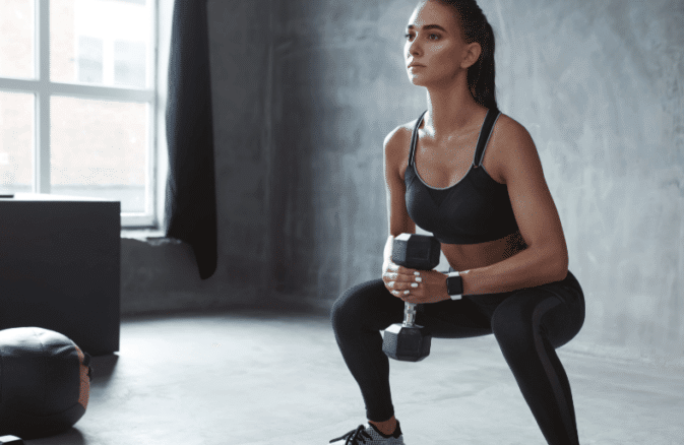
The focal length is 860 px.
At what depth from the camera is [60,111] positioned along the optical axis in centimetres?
502

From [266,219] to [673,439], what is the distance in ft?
11.6

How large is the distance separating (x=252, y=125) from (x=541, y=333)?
400cm

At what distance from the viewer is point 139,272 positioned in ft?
17.0

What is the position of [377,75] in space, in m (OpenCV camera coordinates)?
(0.21, -0.85, 5.02)

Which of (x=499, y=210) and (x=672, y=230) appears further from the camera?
(x=672, y=230)

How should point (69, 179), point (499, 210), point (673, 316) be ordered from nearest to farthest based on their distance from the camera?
point (499, 210), point (673, 316), point (69, 179)

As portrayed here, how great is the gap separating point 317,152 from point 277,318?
42.7 inches

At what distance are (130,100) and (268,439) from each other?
3236 millimetres

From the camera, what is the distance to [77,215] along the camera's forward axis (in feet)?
12.0

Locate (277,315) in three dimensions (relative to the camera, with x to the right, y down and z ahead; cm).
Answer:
(-38, 56, 516)

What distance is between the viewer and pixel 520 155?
2014 mm

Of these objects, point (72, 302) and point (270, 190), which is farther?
point (270, 190)

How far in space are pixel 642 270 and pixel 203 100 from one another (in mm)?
2768

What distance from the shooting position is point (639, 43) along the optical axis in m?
3.85

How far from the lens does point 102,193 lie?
525 centimetres

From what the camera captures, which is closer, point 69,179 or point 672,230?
point 672,230

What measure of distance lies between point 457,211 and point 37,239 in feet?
6.85

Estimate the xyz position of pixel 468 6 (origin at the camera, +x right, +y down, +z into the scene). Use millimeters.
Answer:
(318, -543, 2175)

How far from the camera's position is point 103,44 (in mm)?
5240

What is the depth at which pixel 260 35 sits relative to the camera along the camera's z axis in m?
5.69

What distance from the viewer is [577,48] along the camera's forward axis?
407 cm

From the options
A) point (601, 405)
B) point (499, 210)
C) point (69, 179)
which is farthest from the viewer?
point (69, 179)
